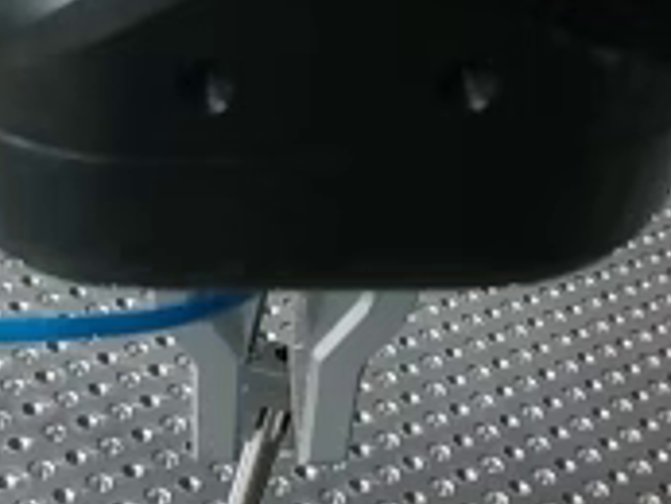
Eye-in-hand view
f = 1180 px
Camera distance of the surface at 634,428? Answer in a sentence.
The surface at 634,428 sits 49.6 centimetres from the camera.
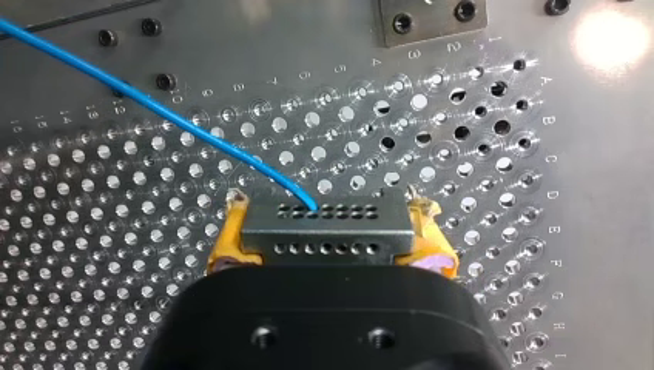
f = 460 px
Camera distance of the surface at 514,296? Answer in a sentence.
The surface at 514,296 sits 29.6 centimetres from the camera.
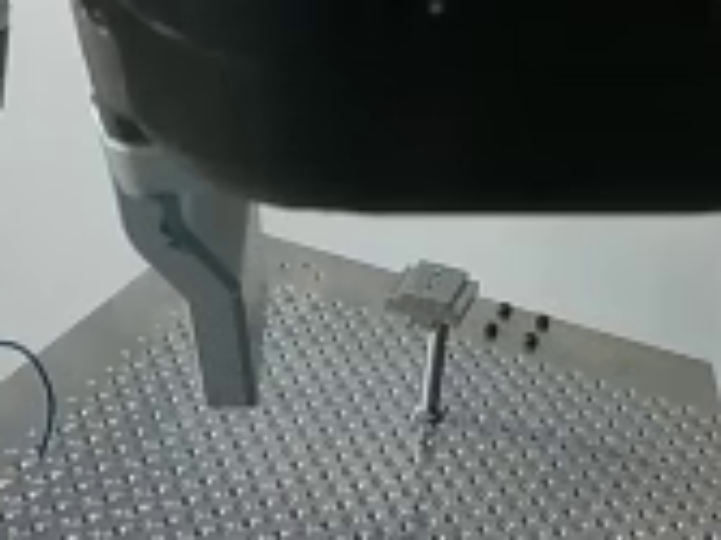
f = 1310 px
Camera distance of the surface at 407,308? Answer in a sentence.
The surface at 407,308 sits 83.1 centimetres from the camera.
